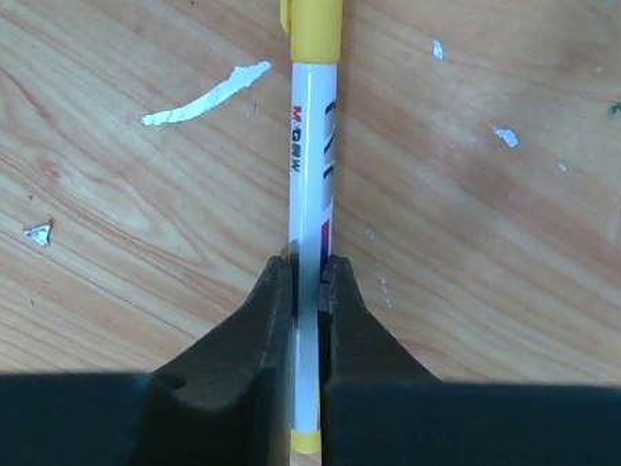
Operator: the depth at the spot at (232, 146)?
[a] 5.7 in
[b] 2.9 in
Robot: [a]
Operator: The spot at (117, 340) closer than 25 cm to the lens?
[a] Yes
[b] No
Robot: [a]
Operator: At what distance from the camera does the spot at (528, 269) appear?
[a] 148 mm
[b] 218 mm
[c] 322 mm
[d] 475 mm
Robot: [a]
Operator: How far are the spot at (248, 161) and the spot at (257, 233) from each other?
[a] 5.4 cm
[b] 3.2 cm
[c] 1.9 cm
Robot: [c]
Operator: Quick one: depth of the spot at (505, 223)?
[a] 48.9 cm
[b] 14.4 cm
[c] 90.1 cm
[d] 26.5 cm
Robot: [b]
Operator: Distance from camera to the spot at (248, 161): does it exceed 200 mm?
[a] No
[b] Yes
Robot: [a]
